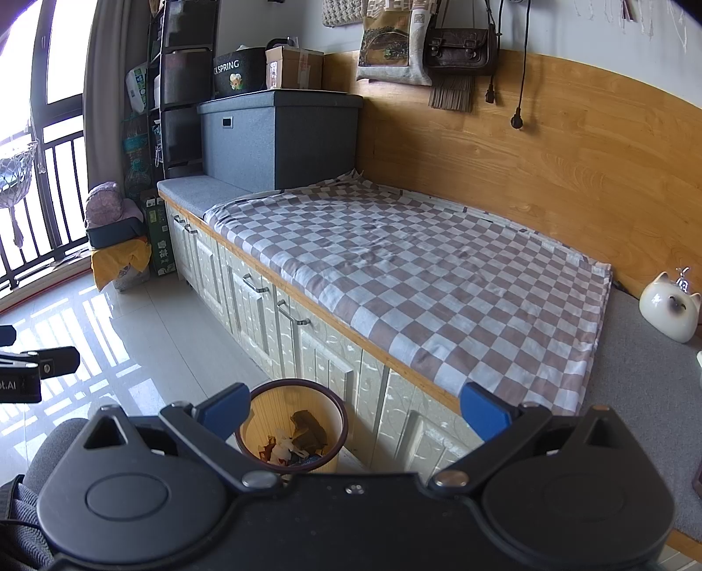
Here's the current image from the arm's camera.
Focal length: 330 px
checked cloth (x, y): [417, 272]
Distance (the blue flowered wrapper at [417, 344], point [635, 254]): Not in frame
